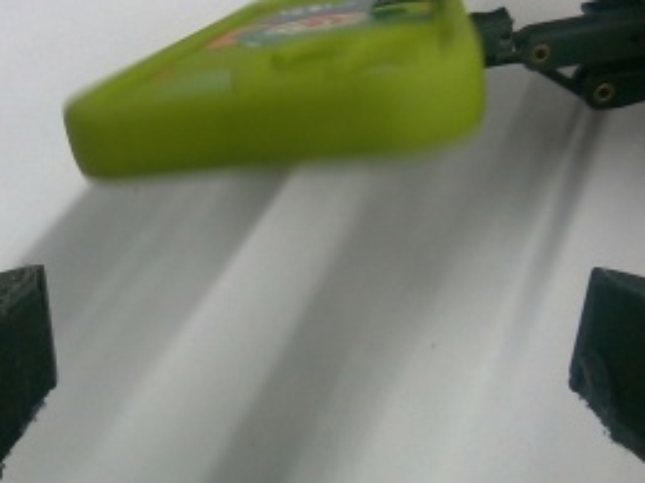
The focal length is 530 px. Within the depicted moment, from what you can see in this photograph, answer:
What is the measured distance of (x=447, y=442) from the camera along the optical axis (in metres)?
0.184

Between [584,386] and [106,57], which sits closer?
[584,386]

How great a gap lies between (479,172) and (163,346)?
5.95 inches

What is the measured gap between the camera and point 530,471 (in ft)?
0.607

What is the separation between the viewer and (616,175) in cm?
25.1

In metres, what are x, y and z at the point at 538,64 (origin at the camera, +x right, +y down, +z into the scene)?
(0.066, -0.054, 0.172)

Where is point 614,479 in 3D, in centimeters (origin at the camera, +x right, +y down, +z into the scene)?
(9.8, 8.1, 19.0)

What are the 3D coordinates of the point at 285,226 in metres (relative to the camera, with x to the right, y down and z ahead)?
(-0.015, -0.006, 0.209)

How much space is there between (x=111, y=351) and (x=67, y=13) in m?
0.167

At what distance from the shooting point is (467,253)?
0.219 meters

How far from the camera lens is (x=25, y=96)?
0.216 meters

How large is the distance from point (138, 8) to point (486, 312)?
20.9 cm

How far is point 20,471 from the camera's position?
0.505 feet

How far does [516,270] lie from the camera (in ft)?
0.721

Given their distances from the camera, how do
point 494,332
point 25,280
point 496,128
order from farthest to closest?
point 496,128 > point 494,332 > point 25,280

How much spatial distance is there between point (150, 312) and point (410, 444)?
3.94 inches

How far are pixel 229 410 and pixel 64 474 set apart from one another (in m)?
0.055

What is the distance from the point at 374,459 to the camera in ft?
0.579

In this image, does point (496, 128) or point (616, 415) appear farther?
point (496, 128)

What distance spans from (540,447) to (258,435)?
97 millimetres

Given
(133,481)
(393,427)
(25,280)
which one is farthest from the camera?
(393,427)

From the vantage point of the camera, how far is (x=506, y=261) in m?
0.221

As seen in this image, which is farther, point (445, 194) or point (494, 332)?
point (445, 194)
